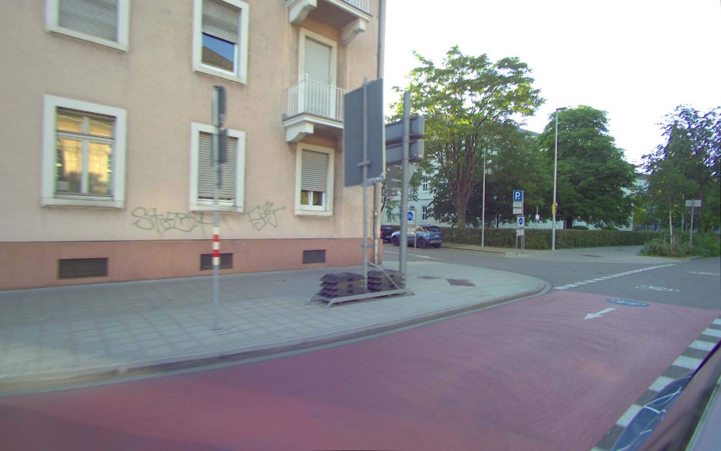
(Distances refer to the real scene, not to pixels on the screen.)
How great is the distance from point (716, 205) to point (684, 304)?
35.7 meters

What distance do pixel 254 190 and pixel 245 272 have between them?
2185mm

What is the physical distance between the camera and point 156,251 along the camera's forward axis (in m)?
8.79

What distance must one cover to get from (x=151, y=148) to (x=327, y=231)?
5.47m

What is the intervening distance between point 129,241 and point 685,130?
122ft

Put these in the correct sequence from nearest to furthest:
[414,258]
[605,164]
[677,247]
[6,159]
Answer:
[6,159] → [414,258] → [677,247] → [605,164]

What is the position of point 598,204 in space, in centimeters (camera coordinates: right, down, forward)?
(2180, -141, 3342)

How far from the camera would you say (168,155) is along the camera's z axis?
898 cm

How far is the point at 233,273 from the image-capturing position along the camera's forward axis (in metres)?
9.88

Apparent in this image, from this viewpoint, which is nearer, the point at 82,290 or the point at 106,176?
the point at 82,290

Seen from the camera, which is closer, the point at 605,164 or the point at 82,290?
the point at 82,290

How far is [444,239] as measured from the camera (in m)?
29.3

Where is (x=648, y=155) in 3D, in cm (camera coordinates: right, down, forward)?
(2220, -484, 2827)

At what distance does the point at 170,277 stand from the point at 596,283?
36.2ft

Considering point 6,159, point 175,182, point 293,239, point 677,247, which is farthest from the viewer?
point 677,247

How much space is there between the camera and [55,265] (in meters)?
7.59

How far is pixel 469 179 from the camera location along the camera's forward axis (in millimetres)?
28755

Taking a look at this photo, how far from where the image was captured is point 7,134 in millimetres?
7129

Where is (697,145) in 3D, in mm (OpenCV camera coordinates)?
(24028, -5147, 26213)

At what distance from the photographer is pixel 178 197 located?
9.15 metres

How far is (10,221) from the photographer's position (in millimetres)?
7199

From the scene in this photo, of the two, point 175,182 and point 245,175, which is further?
point 245,175

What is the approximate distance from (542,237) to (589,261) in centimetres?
553
